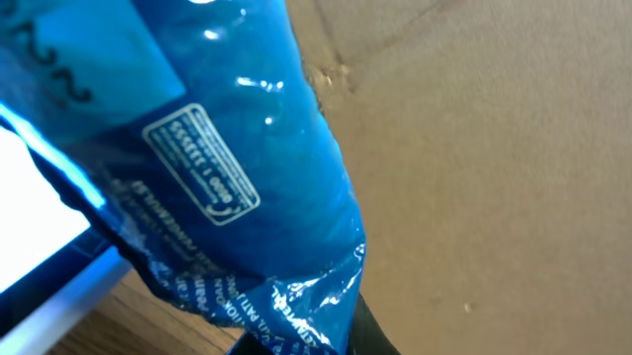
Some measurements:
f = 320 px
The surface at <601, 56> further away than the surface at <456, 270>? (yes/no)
no
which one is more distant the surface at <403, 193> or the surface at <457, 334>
The surface at <457, 334>, it's more distant.
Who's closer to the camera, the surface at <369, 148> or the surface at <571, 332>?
That's the surface at <369, 148>.
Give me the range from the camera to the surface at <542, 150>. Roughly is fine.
17 cm or so.
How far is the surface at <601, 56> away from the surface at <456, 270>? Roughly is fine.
It comes to 14 cm.
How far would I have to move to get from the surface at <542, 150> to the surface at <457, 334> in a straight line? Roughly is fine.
They're about 15 cm apart.
